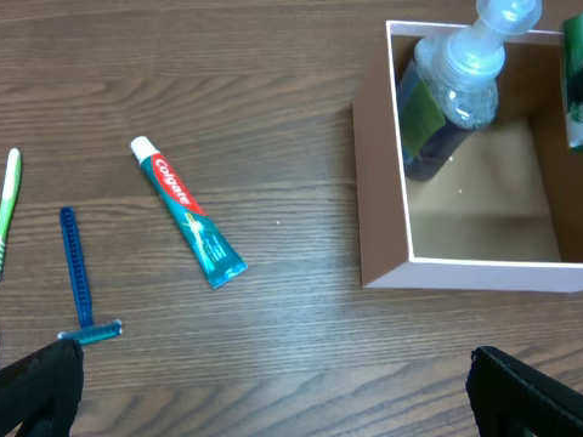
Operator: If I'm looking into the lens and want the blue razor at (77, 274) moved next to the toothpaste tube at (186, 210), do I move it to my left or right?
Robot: left
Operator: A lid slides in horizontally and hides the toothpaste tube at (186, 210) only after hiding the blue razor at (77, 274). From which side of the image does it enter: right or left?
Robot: left
